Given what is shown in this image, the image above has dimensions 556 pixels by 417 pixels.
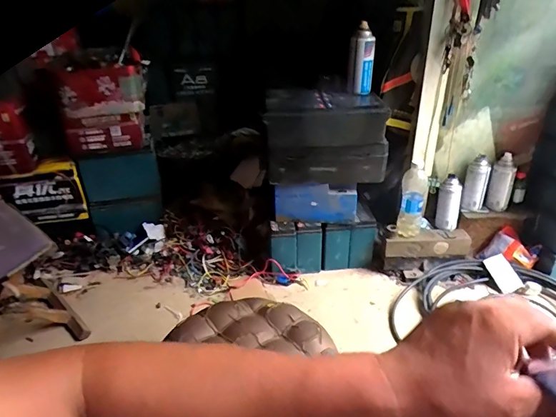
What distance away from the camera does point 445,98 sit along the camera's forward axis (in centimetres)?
112.2

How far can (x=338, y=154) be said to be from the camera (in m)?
1.085

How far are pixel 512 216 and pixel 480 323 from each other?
44.18 inches

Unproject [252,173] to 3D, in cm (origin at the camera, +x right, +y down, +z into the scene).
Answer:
(-8.2, -11.3, 135.1)

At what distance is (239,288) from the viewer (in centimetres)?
120.8

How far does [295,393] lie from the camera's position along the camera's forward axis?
0.974ft

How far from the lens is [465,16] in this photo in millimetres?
1003

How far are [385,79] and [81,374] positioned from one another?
109.4 centimetres

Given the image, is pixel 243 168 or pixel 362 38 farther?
pixel 243 168

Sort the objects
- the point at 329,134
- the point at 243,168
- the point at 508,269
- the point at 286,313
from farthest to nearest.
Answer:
the point at 243,168, the point at 508,269, the point at 329,134, the point at 286,313

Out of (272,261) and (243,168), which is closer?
(272,261)

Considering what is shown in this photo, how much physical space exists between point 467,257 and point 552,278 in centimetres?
22.5

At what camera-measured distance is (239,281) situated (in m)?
1.229

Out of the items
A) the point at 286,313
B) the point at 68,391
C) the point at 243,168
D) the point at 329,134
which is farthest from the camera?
the point at 243,168

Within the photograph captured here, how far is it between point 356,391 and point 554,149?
1182 mm

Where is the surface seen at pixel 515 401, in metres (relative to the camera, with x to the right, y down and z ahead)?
(0.159, 0.129, 0.279)

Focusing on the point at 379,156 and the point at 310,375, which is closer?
the point at 310,375

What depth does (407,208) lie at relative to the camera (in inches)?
47.08

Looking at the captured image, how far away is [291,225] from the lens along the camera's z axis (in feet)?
3.903

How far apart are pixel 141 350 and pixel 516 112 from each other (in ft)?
4.050

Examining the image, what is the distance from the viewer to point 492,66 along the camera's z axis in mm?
1118

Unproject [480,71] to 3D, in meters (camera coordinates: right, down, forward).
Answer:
(0.543, -0.369, 1.116)

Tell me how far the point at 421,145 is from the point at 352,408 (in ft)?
3.321
